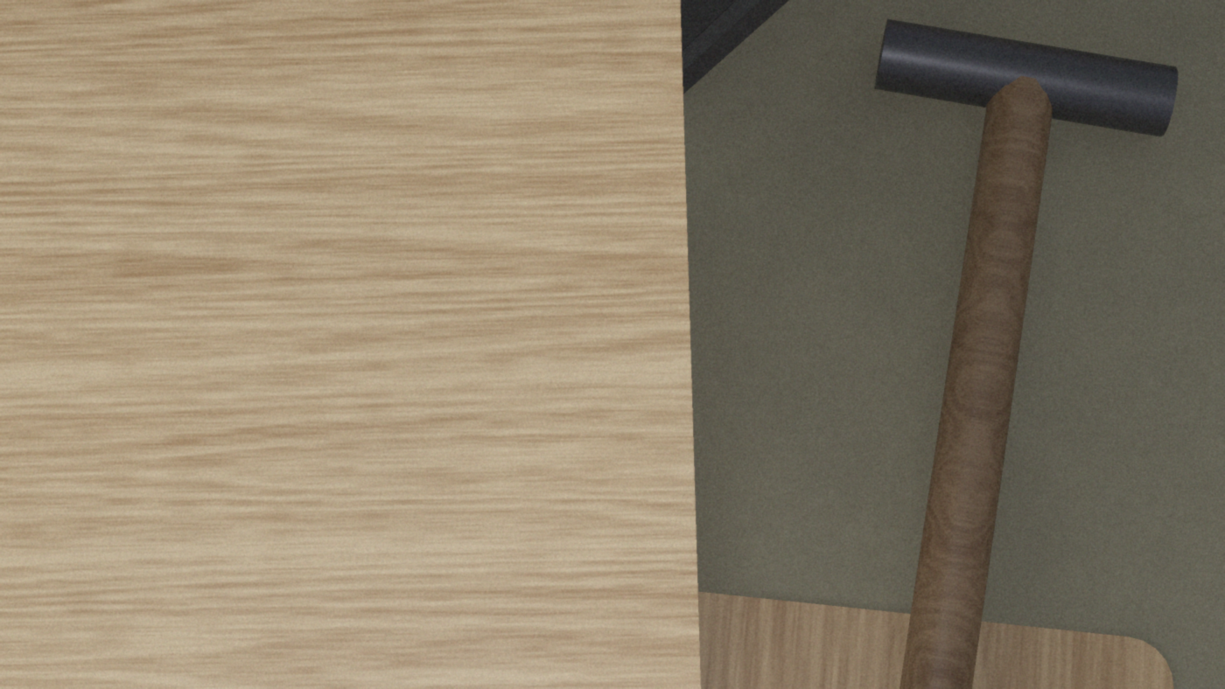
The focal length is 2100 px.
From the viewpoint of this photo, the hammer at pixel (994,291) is 763 millimetres away.
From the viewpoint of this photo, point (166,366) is 439 millimetres away.
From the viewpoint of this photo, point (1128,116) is 788 millimetres away.
